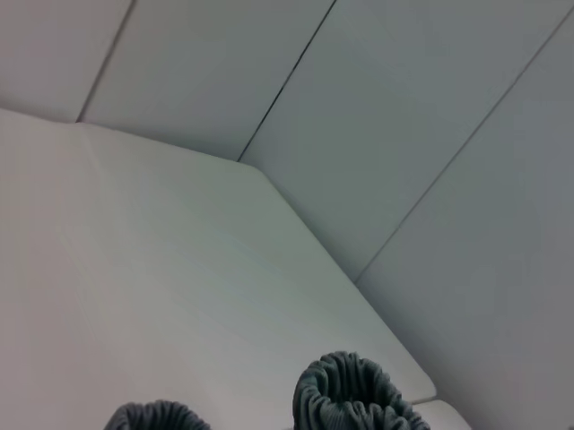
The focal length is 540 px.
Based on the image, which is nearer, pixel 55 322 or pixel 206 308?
pixel 55 322

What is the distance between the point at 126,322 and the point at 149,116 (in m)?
0.459

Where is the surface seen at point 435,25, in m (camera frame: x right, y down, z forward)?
(0.248, -0.309, 0.885)

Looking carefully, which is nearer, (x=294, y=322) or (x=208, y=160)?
(x=294, y=322)

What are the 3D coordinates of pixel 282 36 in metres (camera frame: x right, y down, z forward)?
(0.002, -0.319, 0.966)

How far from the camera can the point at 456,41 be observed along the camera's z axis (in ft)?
2.829

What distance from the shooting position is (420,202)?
2.930 feet

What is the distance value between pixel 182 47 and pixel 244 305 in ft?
1.412

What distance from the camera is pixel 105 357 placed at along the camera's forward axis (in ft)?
1.706

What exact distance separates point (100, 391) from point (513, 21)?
0.737m

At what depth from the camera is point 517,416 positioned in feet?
2.544

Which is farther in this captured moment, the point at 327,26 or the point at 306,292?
the point at 327,26

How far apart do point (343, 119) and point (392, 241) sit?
0.245 m

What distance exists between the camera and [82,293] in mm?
573

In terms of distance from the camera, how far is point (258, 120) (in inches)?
42.33

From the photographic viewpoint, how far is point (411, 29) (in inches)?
35.95

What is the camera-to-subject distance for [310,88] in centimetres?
104.8
